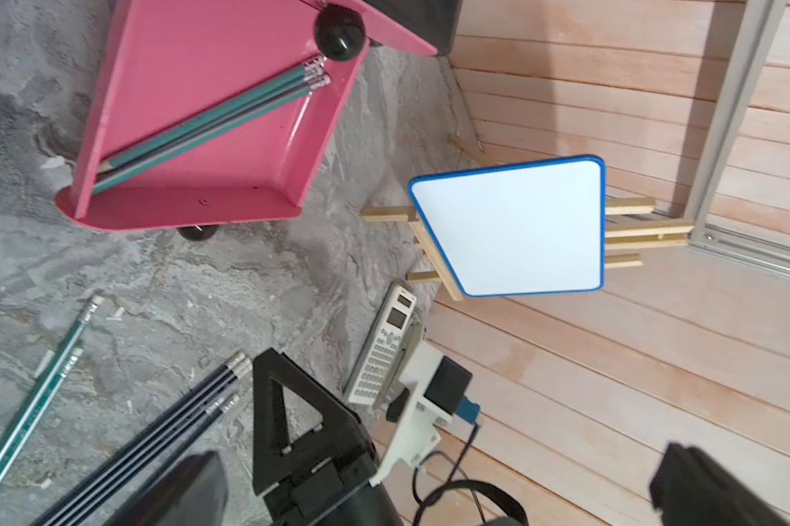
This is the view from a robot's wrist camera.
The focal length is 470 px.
<question>Where does the teal pencil at (312, 68) sit, left or right, with respect to the gripper?</question>
<answer>Left.</answer>
<question>From the jaws, how far left or right is the round black knob at (340, 28) (centimeters)?</question>
<answer>5.7 centimeters left, more or less.</answer>
<question>How far must I push the gripper forward so the fingertips line up with the round black knob at (340, 28) (centimeters)?</question>
<answer>Something like 21.5 centimeters.</answer>
<question>From the tips of the fingers, how far forward along the approach axis is the teal pencil at (312, 68) (centimeters)?</question>
<answer>About 31.3 centimeters along the axis.</answer>
